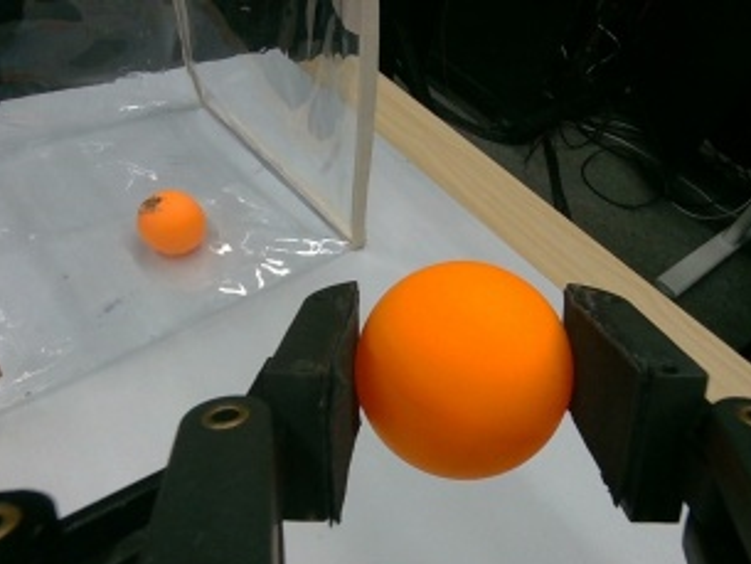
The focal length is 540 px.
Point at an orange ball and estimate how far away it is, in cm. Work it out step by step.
Location: (171, 215)
Opposite edges: (172, 190), (172, 254)
Size in pixels = 254 − 190 = 64 px
Actual size ≈ 3.9 cm
Depth = focal length × actual size / size in pixels = 540 × 3.9 / 64 = 32.9 cm
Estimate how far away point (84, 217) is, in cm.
35.1
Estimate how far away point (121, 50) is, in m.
0.416
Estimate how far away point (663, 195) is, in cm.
166.9
